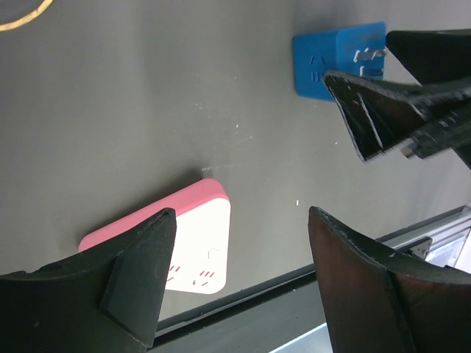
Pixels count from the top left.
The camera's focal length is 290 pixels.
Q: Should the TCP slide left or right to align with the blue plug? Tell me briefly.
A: I'm going with right.
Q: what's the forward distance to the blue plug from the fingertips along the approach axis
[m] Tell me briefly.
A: Looks like 0.155 metres.
